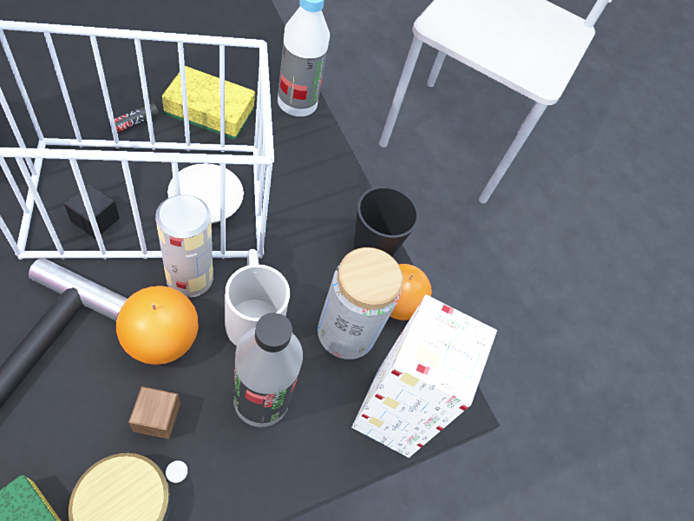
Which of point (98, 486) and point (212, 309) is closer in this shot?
point (98, 486)

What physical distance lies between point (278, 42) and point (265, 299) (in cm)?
47.1

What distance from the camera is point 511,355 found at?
160.5cm

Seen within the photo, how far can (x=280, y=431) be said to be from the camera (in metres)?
0.61

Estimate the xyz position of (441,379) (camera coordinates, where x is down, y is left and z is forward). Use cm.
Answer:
(9.7, -7.7, 46.8)

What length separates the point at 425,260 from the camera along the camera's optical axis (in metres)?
1.72

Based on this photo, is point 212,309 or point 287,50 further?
point 287,50

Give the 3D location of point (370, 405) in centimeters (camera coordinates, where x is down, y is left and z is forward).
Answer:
(13.9, -2.3, 55.2)

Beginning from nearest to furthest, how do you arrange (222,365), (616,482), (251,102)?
(222,365)
(251,102)
(616,482)

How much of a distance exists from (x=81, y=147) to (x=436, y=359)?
55.3cm

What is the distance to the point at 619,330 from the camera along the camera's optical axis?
171.5 cm

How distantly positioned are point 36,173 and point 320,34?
0.40m

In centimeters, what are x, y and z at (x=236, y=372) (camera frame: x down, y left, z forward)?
(10.1, 10.0, 52.1)

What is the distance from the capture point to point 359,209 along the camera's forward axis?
0.68m

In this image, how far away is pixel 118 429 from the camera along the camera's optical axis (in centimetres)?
58.1

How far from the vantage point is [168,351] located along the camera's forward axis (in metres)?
0.58

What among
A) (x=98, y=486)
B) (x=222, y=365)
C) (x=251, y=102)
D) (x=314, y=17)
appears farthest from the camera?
(x=251, y=102)

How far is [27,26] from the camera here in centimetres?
59.4

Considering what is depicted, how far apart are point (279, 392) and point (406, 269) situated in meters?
0.23

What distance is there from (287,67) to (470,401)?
1.729ft

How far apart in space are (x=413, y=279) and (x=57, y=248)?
1.325ft

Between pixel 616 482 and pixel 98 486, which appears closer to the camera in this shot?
pixel 98 486

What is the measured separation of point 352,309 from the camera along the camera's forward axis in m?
0.56
